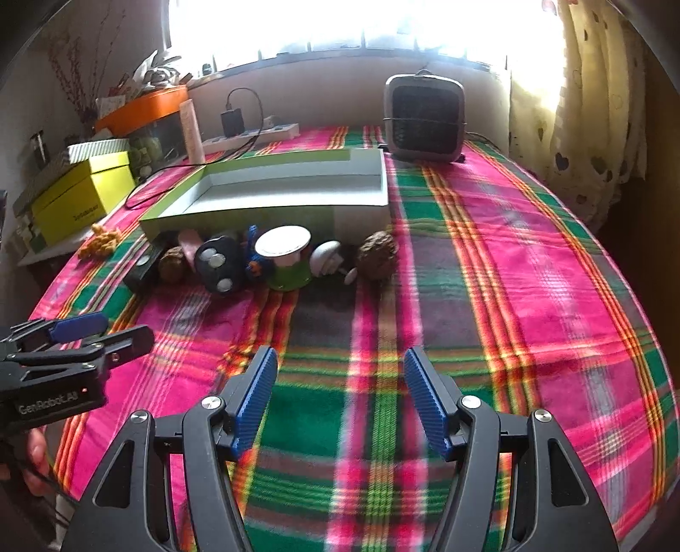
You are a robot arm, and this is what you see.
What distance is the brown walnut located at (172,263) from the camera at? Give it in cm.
17 centimeters

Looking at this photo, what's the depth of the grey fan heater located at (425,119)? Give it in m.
0.29 meters

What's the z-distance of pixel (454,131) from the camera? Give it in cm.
29 centimeters

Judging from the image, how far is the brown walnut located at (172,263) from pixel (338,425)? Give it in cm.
17 centimeters

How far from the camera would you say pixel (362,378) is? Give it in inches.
5 inches

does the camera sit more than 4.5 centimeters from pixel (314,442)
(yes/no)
yes

